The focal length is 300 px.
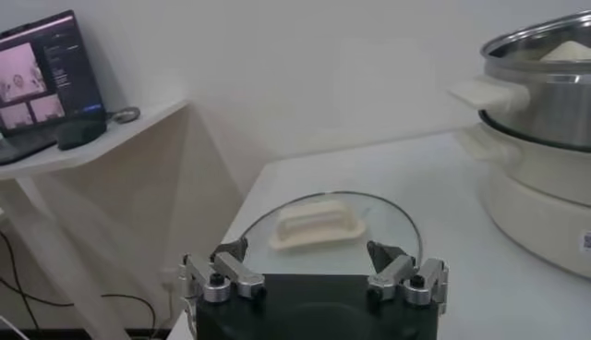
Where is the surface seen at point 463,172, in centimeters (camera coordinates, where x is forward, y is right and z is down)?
(52.5, 28.9, 0.2)

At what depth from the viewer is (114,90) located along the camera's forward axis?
0.796 metres

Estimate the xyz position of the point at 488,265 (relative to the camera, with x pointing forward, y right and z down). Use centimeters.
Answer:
(34.7, 22.0, 10.8)

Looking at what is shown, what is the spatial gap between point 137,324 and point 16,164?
0.959m

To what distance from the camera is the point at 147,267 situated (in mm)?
1075

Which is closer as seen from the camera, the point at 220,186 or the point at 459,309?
the point at 459,309

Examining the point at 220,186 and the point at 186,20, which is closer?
the point at 186,20

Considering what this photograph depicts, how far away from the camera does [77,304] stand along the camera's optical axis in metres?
1.018

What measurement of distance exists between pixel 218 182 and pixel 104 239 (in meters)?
0.529

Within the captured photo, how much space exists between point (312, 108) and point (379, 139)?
0.579ft

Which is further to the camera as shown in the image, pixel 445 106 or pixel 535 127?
pixel 445 106

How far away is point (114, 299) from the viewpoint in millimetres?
1192

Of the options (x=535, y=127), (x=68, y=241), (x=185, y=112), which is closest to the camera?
(x=535, y=127)

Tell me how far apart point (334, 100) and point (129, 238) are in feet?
2.727

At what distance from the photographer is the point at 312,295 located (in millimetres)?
150

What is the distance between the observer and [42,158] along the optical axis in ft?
1.744

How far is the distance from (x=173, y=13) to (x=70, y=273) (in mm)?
883

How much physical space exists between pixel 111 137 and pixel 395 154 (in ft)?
1.846

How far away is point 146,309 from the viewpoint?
1.180 m

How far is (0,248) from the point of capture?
3.340 ft

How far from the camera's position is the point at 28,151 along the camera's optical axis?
1.926ft

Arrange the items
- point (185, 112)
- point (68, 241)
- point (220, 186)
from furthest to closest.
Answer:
point (68, 241), point (220, 186), point (185, 112)

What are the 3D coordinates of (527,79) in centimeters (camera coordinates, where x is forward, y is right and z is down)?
(26.5, 20.3, -8.0)
